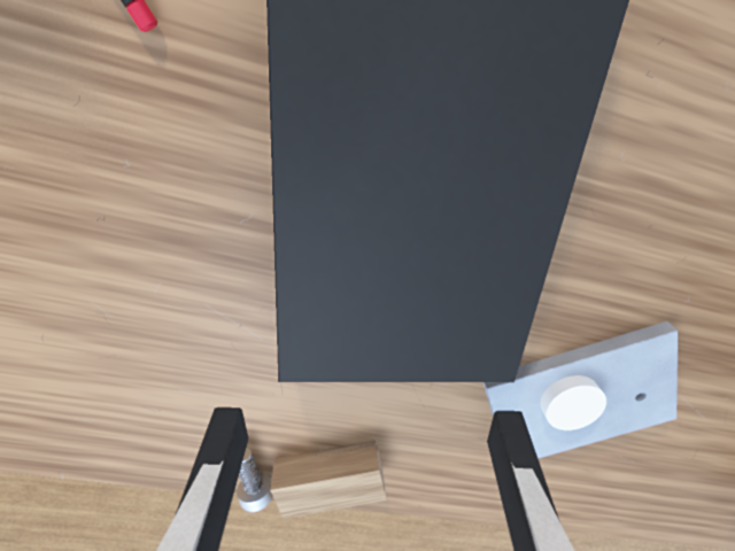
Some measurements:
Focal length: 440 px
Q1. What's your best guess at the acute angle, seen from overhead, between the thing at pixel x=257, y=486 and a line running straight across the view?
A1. about 84 deg

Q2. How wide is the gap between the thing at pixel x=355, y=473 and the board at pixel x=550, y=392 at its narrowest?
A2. about 79 mm

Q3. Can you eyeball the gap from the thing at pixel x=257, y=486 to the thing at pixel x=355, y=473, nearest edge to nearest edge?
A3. about 4 mm

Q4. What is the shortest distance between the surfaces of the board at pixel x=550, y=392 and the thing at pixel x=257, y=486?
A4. about 153 mm

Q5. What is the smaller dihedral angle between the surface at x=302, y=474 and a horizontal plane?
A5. about 90 deg

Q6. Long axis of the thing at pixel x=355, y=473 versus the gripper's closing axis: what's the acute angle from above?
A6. about 10 deg

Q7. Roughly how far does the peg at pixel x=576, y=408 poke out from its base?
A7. about 9 mm

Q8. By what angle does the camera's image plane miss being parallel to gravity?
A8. about 61 deg

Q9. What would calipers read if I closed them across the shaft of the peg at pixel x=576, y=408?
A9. about 37 mm

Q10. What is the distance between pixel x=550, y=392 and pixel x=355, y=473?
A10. about 131 mm

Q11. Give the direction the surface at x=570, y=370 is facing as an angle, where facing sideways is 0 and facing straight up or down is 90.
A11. about 87 deg

